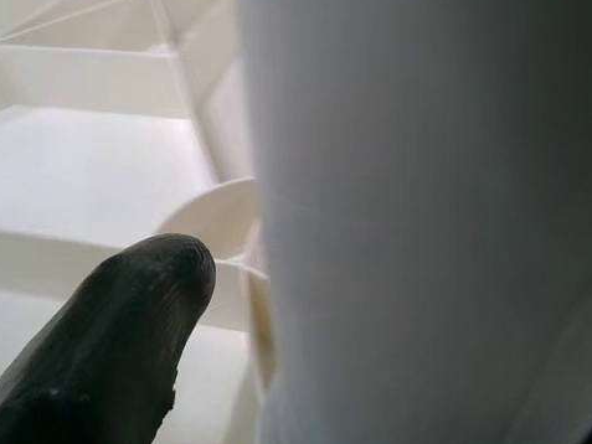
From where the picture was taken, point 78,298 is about 3.2 in away.
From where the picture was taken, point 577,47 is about 3.6 in away.
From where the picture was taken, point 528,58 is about 3.8 in away.
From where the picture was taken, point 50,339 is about 2.6 in away.
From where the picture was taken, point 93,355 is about 2.5 in away.
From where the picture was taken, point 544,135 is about 3.8 in away.
